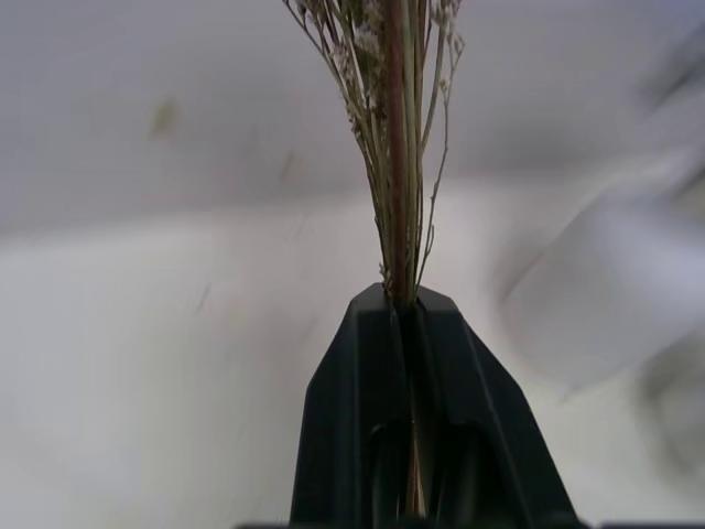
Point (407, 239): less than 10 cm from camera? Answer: Yes.
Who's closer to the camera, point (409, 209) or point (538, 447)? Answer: Point (538, 447).
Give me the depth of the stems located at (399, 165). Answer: Approx. 8.0 cm.
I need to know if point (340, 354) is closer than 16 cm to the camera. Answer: Yes.
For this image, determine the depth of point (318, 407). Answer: Approx. 6.4 cm.
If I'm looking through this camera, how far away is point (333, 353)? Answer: Approx. 7.2 cm.
